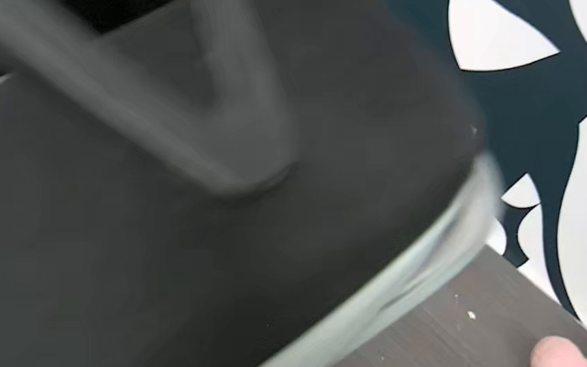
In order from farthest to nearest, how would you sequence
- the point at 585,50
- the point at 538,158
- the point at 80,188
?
the point at 538,158 > the point at 585,50 > the point at 80,188

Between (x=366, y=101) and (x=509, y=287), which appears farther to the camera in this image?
(x=509, y=287)

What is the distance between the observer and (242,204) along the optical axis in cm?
8.8

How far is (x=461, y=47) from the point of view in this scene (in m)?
0.531

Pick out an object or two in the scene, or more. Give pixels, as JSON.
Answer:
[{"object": "black sleeve", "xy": [3, 323]}]

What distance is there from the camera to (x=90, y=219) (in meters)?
0.083

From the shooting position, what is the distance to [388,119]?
103mm

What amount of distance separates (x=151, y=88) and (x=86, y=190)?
0.074 ft

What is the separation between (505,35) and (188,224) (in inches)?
19.65

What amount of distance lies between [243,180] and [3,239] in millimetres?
47

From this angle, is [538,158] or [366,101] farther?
[538,158]

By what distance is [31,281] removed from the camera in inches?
3.02

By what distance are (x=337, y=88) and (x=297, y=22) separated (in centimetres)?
1.8

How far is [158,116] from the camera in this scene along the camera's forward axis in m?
0.087

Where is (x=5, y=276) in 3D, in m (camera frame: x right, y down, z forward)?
(-0.053, 0.016, 0.076)

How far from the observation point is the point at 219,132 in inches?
3.50

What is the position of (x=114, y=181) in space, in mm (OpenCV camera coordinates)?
(-36, 0, 86)

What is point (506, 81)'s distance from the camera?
52.3 centimetres
